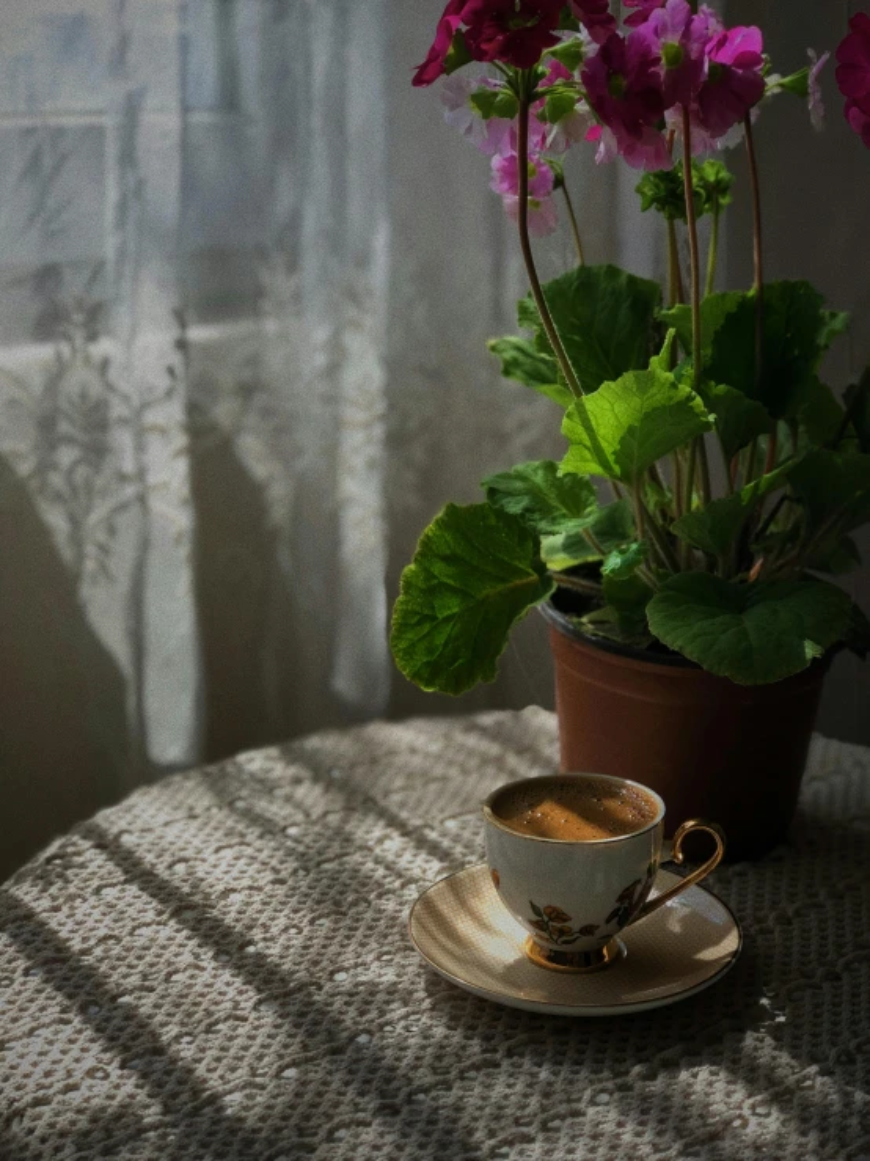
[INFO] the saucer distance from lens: 77.3 cm
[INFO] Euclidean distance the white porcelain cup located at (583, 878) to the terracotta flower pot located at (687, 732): 12.6 cm
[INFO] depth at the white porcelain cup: 76.6 cm
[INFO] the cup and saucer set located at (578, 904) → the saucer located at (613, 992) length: 3.5 cm
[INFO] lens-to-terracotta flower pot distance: 87.2 cm
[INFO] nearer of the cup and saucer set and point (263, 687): The cup and saucer set
